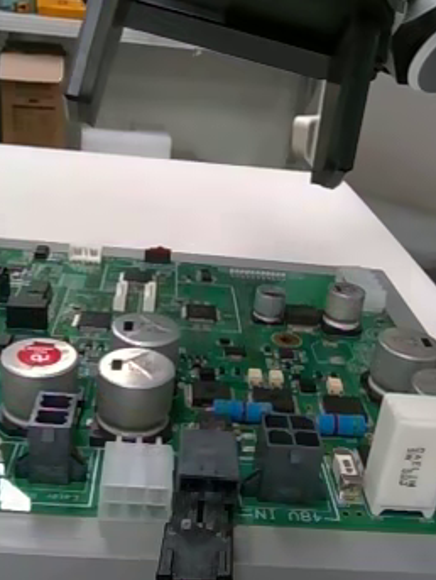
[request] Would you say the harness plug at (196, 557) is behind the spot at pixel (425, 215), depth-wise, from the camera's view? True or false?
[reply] false
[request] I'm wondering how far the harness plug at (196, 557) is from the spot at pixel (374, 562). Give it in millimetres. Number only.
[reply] 38
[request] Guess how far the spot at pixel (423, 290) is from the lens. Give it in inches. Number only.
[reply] 26.9
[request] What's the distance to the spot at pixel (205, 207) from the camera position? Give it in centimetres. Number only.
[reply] 84.9
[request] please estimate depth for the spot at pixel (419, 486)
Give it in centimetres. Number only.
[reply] 13.6
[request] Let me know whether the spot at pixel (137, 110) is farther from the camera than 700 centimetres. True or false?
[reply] false
